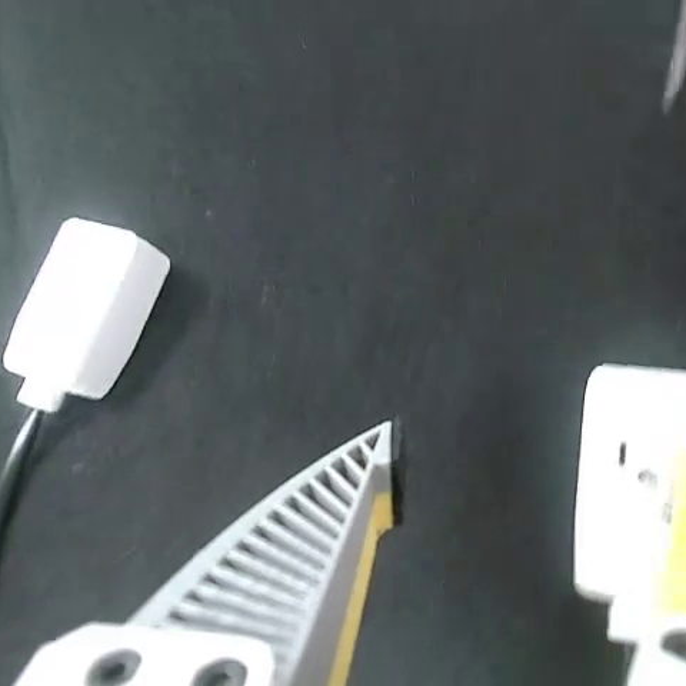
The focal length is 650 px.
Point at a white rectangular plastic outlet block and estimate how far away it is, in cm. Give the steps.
Position in the image: (99, 279)
Endpoints: (40, 407), (124, 229)
Span in pixels = sqrt((124 - 40)**2 + (407 - 229)**2) = 197 px
Real span ~ 5.9 cm
Depth = focal length * real span / span in pixels = 650 * 5.9 / 197 = 19.5 cm
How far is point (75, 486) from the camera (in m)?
0.195
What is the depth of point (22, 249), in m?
0.238
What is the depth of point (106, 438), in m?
0.199
